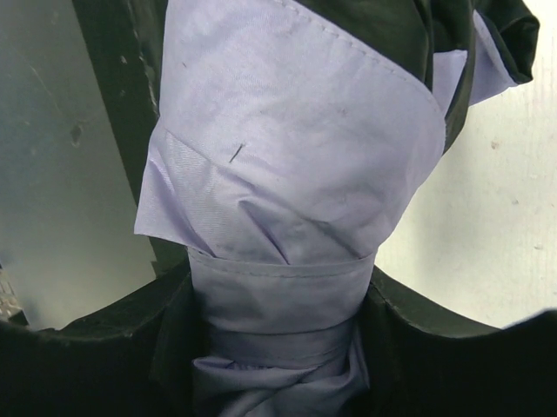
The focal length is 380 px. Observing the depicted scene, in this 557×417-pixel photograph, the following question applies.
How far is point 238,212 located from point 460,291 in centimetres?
28.2

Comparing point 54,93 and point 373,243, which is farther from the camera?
point 54,93

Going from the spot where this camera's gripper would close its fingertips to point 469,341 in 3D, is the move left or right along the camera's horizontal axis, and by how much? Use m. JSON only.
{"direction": "right", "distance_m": 0.022}

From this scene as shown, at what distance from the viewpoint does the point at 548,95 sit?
0.23 meters

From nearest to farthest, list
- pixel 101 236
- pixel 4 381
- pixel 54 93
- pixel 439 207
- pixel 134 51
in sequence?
1. pixel 4 381
2. pixel 439 207
3. pixel 134 51
4. pixel 54 93
5. pixel 101 236

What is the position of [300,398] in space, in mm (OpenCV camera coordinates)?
(6, 47, 93)

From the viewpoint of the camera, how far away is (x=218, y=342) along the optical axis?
10.0 centimetres

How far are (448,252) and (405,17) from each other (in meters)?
0.26

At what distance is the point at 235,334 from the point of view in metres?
0.10

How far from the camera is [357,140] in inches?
2.84

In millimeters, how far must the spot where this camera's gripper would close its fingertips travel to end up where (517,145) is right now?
197

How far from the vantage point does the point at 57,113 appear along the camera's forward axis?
0.44 metres

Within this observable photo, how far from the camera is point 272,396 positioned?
95mm

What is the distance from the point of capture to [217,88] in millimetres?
74

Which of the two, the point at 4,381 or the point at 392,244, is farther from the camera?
the point at 392,244

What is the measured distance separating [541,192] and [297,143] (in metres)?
0.25

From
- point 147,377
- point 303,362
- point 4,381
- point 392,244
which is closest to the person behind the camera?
point 4,381

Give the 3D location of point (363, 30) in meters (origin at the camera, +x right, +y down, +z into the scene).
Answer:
(0.016, -0.033, 0.069)

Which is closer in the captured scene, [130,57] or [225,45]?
[225,45]

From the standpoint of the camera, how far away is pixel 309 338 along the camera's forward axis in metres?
0.09

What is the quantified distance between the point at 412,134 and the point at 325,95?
0.02 m

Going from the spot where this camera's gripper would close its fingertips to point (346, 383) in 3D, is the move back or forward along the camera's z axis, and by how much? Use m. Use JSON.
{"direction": "back", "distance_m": 0.053}

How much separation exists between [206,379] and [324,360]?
1.22 inches

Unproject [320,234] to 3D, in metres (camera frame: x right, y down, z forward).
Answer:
(0.009, 0.005, 0.079)

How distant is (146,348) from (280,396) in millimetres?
43

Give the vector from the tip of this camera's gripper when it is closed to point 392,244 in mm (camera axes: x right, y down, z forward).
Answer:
(96, 12, 166)

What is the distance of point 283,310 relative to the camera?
0.09 m
